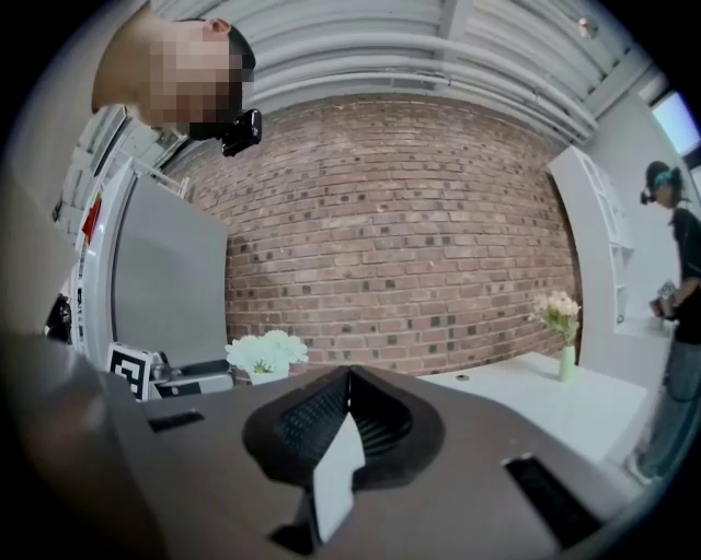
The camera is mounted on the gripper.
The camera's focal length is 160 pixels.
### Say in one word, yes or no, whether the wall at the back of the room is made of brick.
Yes

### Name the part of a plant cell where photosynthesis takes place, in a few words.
The chloroplast

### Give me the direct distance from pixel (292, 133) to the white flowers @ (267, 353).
About 122.8 cm

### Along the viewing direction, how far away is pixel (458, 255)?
About 67.0 cm

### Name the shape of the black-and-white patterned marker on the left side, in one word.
Square

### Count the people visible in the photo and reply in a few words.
Two people

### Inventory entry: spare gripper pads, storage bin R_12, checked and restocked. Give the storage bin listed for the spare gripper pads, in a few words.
Bin R_12

